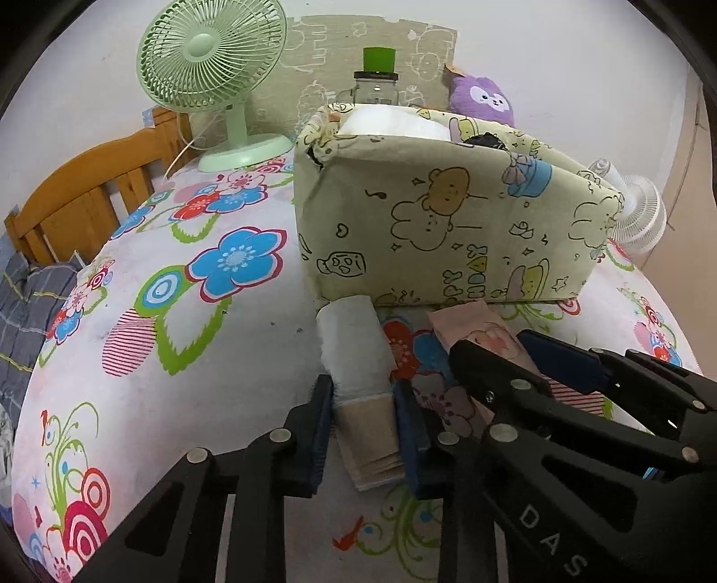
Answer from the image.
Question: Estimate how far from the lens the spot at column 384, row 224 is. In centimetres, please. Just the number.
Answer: 11.3

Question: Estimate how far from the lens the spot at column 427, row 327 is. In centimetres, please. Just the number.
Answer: 15.5

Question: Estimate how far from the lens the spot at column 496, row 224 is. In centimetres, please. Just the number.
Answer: 11.6

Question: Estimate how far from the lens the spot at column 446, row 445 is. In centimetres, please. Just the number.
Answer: 7.2

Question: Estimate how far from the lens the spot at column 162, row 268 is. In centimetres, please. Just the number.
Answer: 18.8

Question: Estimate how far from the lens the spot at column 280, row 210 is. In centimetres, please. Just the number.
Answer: 24.6

